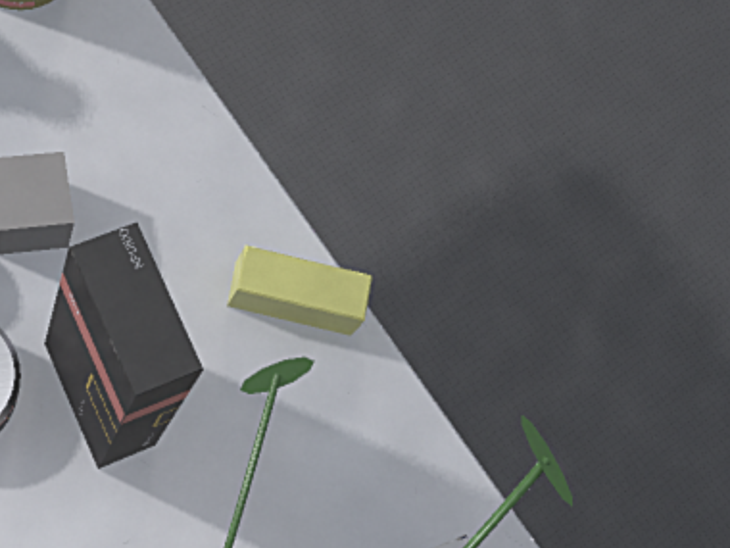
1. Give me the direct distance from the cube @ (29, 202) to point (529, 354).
Close to 42.1 inches.
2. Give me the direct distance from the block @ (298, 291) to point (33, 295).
Close to 6.6 inches.
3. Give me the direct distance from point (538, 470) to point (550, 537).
Close to 50.3 inches.
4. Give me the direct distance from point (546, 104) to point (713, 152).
Close to 9.0 inches.
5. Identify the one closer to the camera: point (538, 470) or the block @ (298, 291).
Point (538, 470), it seems.
